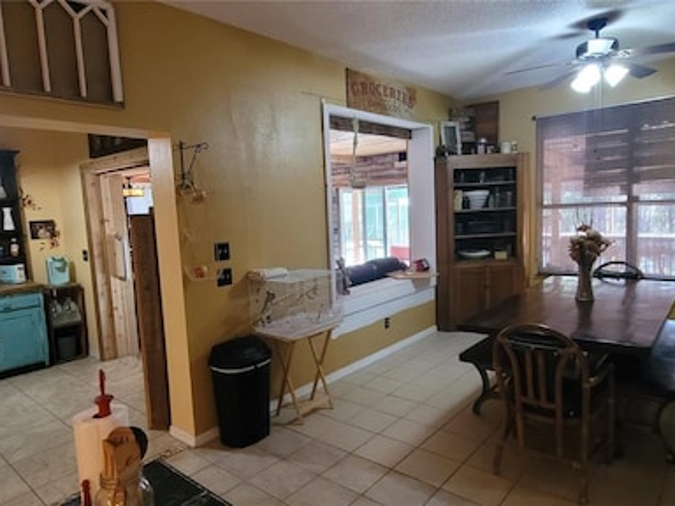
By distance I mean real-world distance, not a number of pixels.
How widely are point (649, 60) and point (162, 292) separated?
483cm

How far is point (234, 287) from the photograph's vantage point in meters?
3.23

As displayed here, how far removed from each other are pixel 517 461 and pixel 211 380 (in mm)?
1902

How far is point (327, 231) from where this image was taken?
3.92 meters

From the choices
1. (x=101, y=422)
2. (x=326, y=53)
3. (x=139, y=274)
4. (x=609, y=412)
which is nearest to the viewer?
(x=101, y=422)

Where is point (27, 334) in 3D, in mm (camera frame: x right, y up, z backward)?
(-2984, -784, -4380)

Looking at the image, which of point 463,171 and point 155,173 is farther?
point 463,171

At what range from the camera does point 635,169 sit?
481 centimetres

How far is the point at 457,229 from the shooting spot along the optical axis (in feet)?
17.9

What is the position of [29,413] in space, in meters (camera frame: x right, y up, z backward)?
(-2.40, -1.25, -3.54)

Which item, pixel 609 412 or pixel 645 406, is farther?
pixel 645 406

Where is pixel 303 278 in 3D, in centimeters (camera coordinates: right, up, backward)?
(-25, -18, -335)

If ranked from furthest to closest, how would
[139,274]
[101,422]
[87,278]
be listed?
[87,278]
[139,274]
[101,422]

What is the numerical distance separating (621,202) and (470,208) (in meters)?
1.45

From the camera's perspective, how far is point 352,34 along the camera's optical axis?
3.38 meters

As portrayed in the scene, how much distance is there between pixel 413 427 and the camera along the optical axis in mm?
3173

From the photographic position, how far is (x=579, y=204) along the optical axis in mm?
5181

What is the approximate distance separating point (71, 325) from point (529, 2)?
16.2ft

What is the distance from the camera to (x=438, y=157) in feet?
17.5

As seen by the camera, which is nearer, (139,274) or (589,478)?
(589,478)

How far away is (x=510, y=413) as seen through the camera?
2.59 metres

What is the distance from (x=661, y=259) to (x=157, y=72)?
16.0 feet

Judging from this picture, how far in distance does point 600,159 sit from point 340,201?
4.12 m
